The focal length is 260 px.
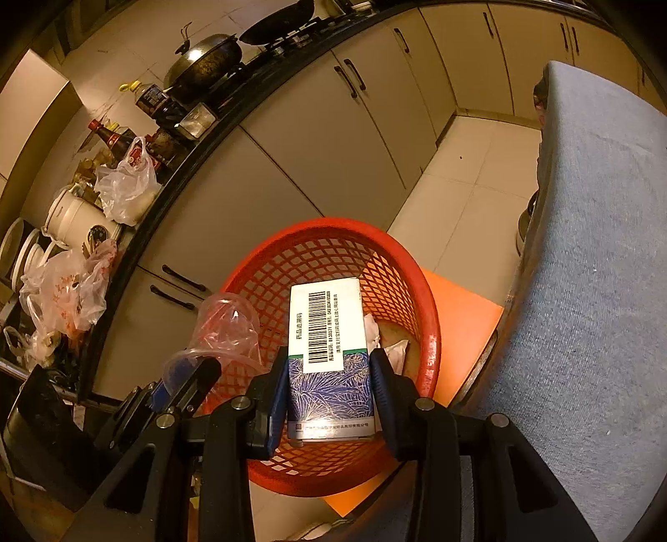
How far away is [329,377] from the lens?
0.101 m

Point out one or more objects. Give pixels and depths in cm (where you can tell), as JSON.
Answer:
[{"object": "small carton", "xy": [327, 334], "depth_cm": 11.2}, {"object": "orange mat", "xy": [462, 309], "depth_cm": 28.2}, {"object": "table", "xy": [592, 251]}]

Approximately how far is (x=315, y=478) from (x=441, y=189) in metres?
1.185

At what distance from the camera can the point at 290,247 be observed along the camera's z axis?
0.746 ft

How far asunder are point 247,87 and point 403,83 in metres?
0.652

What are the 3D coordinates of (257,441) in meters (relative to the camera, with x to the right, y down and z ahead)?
(-0.022, 0.046, 0.065)

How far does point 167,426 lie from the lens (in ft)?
0.200

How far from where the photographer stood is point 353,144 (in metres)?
0.736

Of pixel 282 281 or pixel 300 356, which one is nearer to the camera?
pixel 300 356

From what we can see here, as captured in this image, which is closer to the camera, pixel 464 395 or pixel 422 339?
pixel 422 339

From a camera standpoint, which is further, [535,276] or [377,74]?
[377,74]

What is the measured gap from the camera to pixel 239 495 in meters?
0.043

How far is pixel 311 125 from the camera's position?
60.6 centimetres

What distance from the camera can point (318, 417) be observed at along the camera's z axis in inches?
3.70

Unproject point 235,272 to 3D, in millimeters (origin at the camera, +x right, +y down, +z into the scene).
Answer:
(-89, -14, 234)

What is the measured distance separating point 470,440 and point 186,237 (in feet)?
1.978

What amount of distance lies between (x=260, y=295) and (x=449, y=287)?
0.228 meters

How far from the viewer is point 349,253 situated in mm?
215
